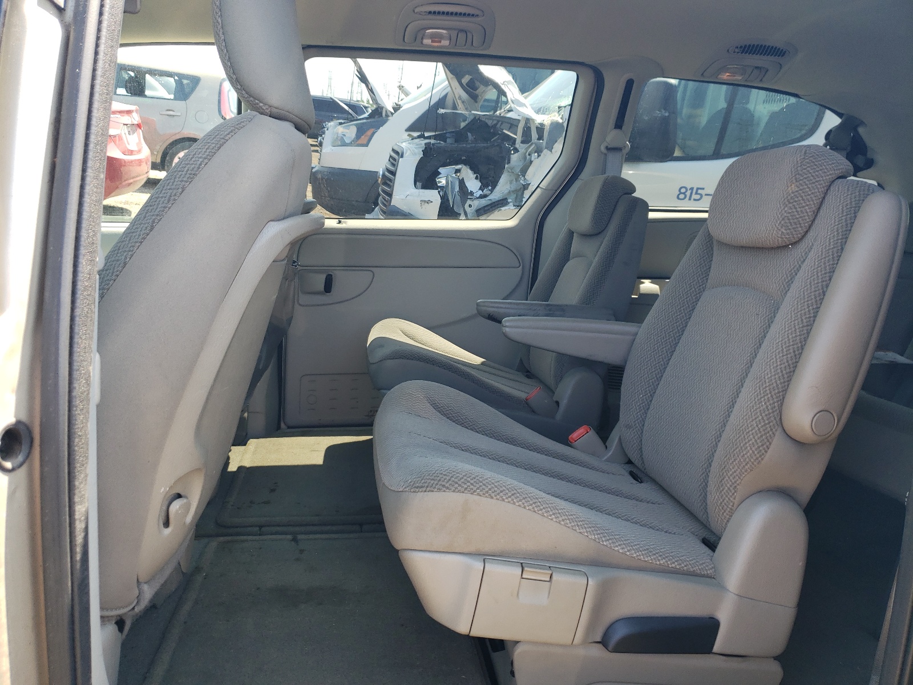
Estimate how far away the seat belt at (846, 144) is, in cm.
226.6
